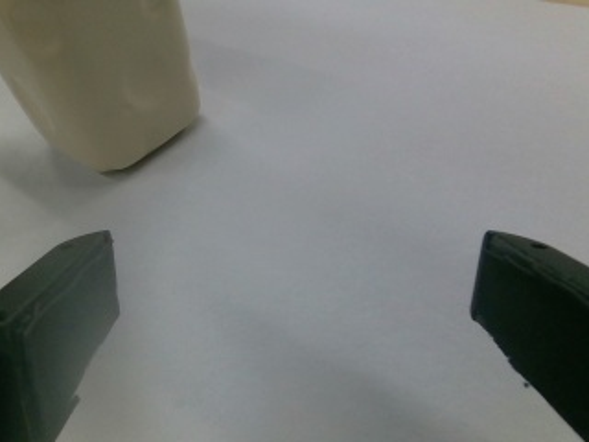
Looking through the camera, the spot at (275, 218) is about 18.6 cm away.
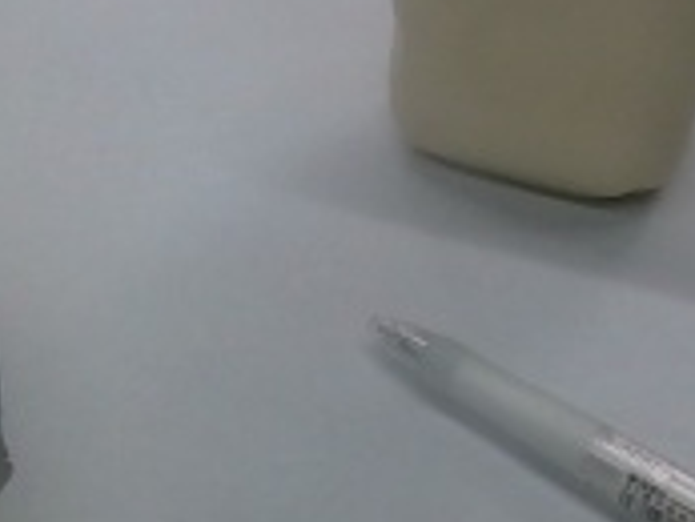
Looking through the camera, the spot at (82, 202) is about 23.3 cm away.
